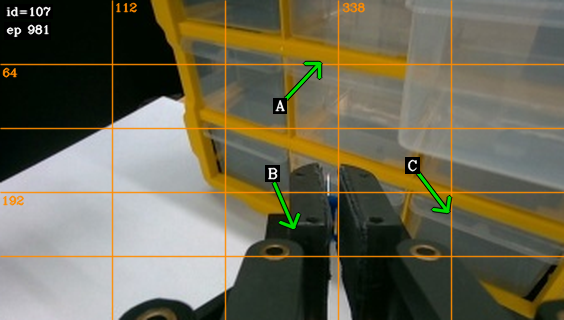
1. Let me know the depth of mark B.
Approx. 8 cm.
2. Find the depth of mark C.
Approx. 28 cm.
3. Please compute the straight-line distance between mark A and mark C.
Approx. 16 cm.
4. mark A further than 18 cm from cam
Yep.
